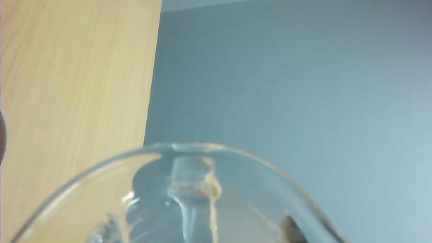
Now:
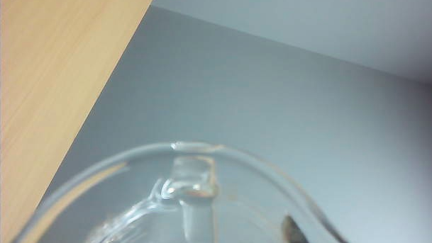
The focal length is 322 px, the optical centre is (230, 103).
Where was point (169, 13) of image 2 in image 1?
[189, 10]
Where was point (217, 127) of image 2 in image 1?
[275, 99]
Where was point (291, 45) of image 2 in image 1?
out of view
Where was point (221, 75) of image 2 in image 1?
[260, 47]
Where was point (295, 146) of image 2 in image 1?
[360, 87]
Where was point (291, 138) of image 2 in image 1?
[354, 81]
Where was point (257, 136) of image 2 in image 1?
[317, 92]
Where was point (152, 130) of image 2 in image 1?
[216, 124]
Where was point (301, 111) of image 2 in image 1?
[353, 50]
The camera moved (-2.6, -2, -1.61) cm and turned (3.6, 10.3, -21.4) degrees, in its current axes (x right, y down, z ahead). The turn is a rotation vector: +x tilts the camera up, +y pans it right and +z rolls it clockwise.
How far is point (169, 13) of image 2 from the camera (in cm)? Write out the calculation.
Match in image 1: (189, 10)
Lens distortion: small
With the camera's turn undone = (189, 10) rotated by (-3.6, -10.3, 21.4) degrees = (165, 9)
Disparity in x = 165 - 169 = -4 px, too small to triangulate
Depth by eye ≈ 245.5 cm
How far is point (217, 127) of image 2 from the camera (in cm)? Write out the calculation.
Match in image 1: (275, 99)
Lens distortion: small
With the camera's turn undone = (275, 99) rotated by (-3.6, -10.3, 21.4) degrees = (213, 125)
Disparity in x = 213 - 217 = -4 px, too small to triangulate
Depth by eye ≈ 195.1 cm
